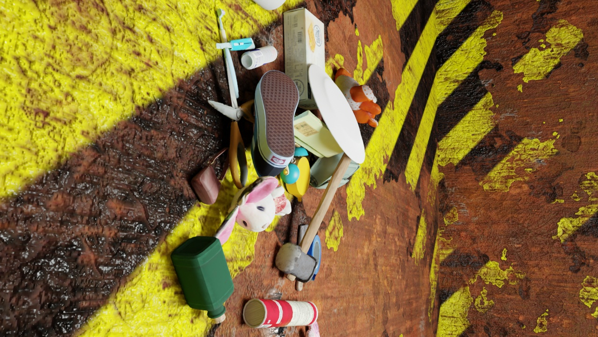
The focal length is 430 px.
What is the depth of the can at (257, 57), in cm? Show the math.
Edge pixels: (241, 62), (277, 52)
Real size parallel to the image plane ~ 7.4 cm
Size in pixels = sqrt((277 - 241)**2 + (62 - 52)**2) = 37 px
Distance = focal length * real size / size in pixels = 430 * 7.4 / 37 = 86.0 cm
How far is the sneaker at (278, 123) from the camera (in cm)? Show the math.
Edge pixels: (278, 70), (271, 176)
Real size parallel to the image plane ~ 19.6 cm
Size in pixels = sqrt((278 - 271)**2 + (176 - 70)**2) = 106 px
Distance = focal length * real size / size in pixels = 430 * 19.6 / 106 = 79.5 cm
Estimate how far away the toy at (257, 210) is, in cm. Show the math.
Edge pixels: (214, 236), (284, 189)
Real size parallel to the image plane ~ 14.7 cm
Size in pixels = sqrt((284 - 214)**2 + (236 - 189)**2) = 84 px
Distance = focal length * real size / size in pixels = 430 * 14.7 / 84 = 75.2 cm
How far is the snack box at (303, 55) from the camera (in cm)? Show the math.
Edge pixels: (303, 8), (306, 109)
Real size parallel to the image plane ~ 23.3 cm
Size in pixels = sqrt((306 - 303)**2 + (109 - 8)**2) = 101 px
Distance = focal length * real size / size in pixels = 430 * 23.3 / 101 = 99.2 cm
